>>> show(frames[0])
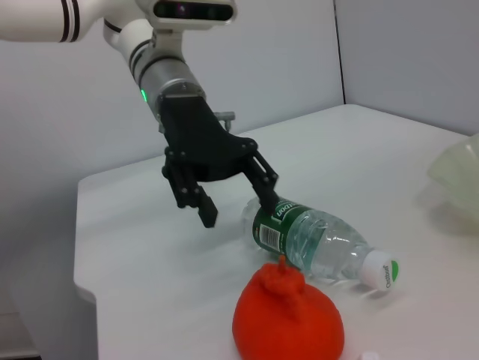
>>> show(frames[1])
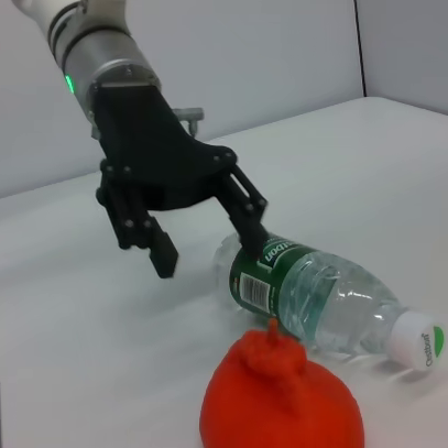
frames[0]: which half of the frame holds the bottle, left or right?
right
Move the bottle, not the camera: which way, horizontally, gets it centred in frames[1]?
left
